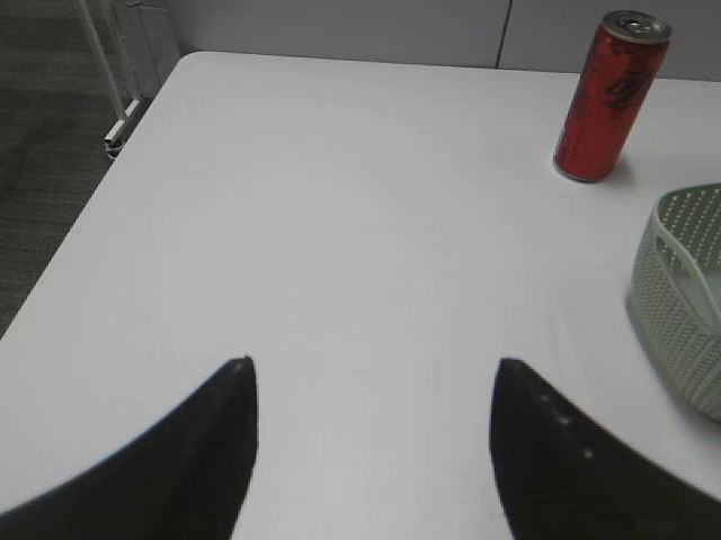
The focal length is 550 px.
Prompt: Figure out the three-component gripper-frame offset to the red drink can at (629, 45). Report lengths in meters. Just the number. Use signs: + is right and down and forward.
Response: (+0.201, -0.073, +0.360)

